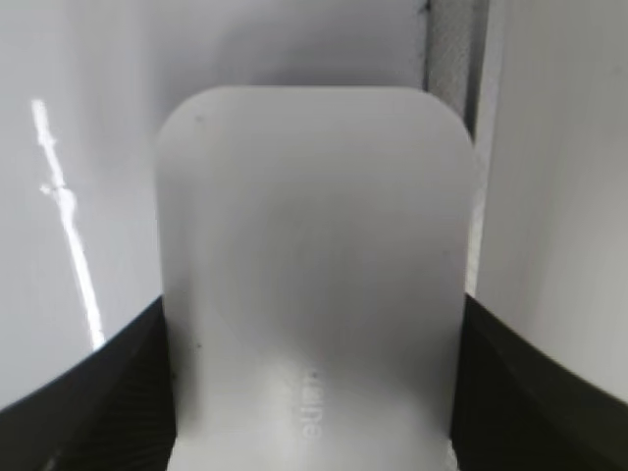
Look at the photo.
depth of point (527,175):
13.7 centimeters
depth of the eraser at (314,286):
9.5 centimeters
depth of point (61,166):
14.5 centimeters
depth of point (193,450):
10.5 centimeters
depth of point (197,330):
9.8 centimeters
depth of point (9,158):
14.5 centimeters
